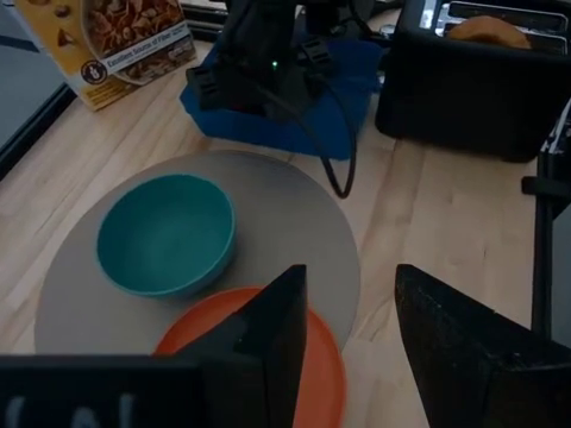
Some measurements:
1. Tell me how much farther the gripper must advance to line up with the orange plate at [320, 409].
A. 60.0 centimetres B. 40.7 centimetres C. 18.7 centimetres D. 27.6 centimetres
C. 18.7 centimetres
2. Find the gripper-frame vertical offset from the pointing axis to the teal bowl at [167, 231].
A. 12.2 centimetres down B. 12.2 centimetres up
A. 12.2 centimetres down
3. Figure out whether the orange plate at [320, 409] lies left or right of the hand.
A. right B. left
B. left
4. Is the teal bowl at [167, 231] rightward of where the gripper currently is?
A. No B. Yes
A. No
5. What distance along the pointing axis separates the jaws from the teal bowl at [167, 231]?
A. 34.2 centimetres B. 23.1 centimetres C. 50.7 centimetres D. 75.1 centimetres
A. 34.2 centimetres
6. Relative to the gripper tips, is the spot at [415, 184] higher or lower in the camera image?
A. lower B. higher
B. higher
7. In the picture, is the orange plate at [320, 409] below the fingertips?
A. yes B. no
A. yes
